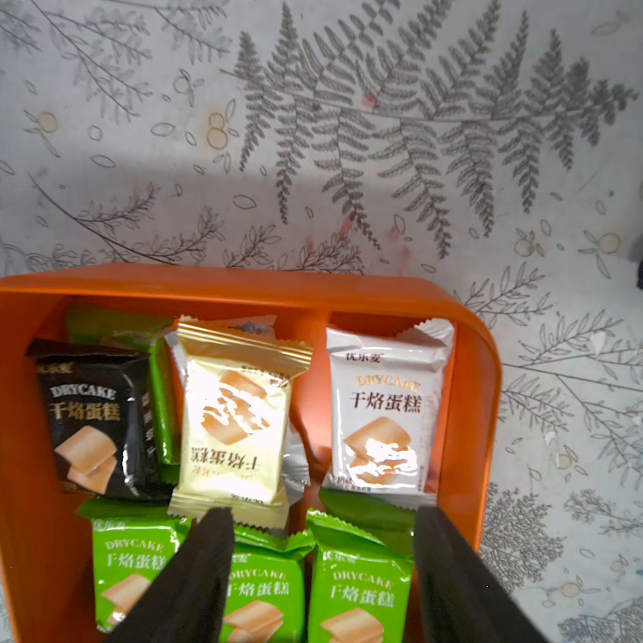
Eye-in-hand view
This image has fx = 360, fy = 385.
<question>Seen from the wrist camera, is moving the white packet at x=387, y=371 toward the black packet at x=94, y=380 a move to the right or to the left?</question>
<answer>left</answer>
<question>Based on the image, is the black packet at x=94, y=380 less than 30 mm across? Reply YES or NO.</question>
<answer>NO</answer>
<question>Seen in the photo, is the storage box at x=15, y=311 positioned left or right of the white packet at x=387, y=371?</question>
<answer>left</answer>
